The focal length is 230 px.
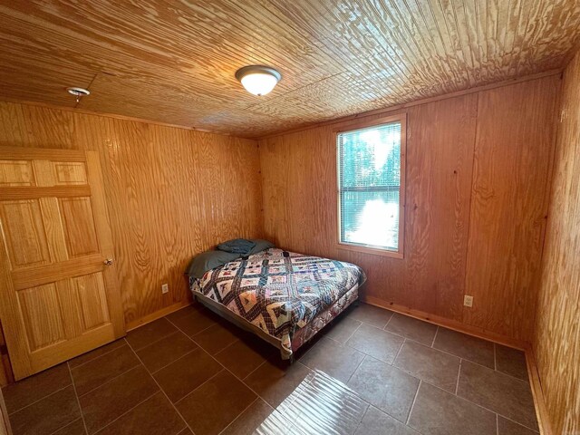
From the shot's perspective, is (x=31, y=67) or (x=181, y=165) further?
(x=181, y=165)

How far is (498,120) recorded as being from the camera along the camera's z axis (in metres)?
1.96

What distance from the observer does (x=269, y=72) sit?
5.22 ft

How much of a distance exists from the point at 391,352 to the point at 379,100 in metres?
2.43

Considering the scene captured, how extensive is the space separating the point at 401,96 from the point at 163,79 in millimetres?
2101

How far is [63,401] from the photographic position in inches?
66.7

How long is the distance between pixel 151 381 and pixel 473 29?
3249 mm

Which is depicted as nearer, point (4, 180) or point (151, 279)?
point (4, 180)

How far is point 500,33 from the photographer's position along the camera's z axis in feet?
4.20

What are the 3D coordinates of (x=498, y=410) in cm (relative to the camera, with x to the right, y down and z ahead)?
(137, 127, 149)

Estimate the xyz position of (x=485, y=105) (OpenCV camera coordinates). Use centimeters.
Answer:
(173, -99, 201)

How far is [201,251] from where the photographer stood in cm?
325

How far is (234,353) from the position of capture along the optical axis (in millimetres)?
2129

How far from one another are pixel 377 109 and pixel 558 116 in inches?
56.0

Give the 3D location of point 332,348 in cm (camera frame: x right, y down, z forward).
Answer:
(40, 124, 215)

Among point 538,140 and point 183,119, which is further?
point 183,119

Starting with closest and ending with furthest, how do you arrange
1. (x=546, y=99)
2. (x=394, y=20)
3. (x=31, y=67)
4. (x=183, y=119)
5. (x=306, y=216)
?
1. (x=394, y=20)
2. (x=31, y=67)
3. (x=546, y=99)
4. (x=183, y=119)
5. (x=306, y=216)

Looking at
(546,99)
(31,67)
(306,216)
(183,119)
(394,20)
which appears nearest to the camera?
(394,20)

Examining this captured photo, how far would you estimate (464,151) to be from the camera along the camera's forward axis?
2.14 meters

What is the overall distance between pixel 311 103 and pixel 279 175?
58.9 inches

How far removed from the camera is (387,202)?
2.68m

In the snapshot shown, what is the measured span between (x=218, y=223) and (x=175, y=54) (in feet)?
7.77

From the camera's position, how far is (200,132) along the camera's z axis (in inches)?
123
